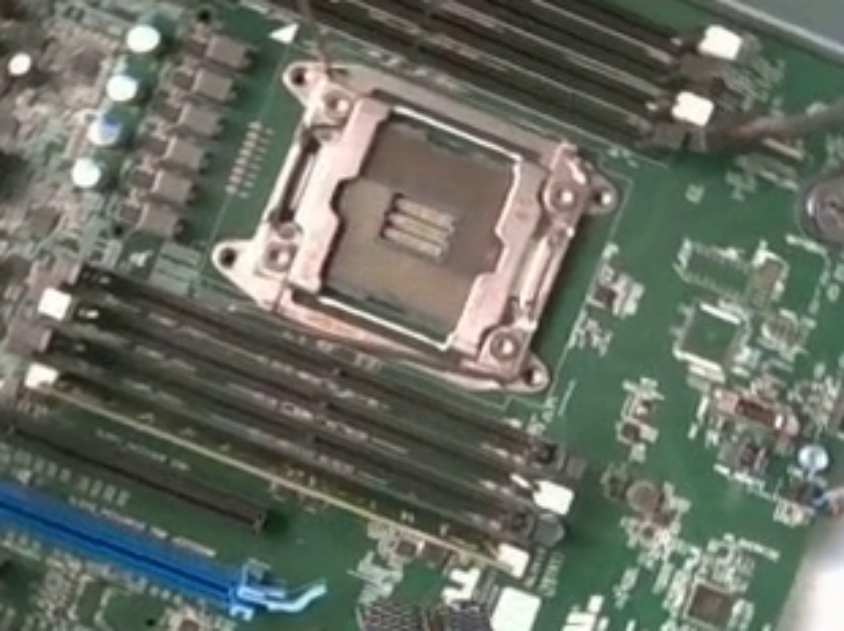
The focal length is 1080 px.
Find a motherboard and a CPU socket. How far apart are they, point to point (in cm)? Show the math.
Motherboard: at (314, 278), depth ≈ 30.9 cm
CPU socket: at (423, 216), depth ≈ 31.6 cm
Difference in the image plane ≈ 3.7 cm
Depth difference = 31.6 - 30.9 = 0.7 cm
Distance = √(difference in the image plane² + depth difference²) = √(3.7² + 0.7²) = 3.8 cm
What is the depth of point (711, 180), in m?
0.321
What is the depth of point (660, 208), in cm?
32.0
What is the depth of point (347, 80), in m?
0.314
